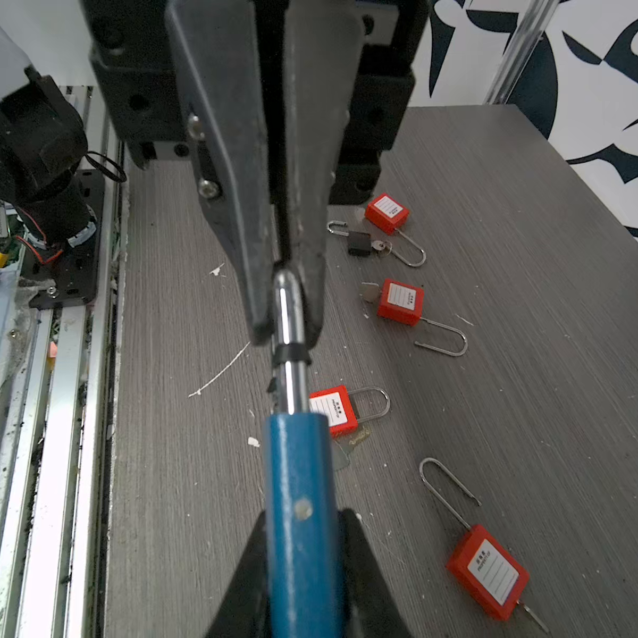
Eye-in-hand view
### If the image were flipped horizontally, which would be further left, the metal rail at x=63, y=387 or the small black padlock at x=358, y=242?
The small black padlock

### Which of the metal rail at x=63, y=387 or the small black padlock at x=358, y=242 would a right-to-left scan of the image pass over second?
The metal rail

### If this photo were rotated 180 degrees, which would then sit nearer the bottom edge, the metal rail at x=63, y=387 or the small black padlock at x=358, y=242?
The small black padlock

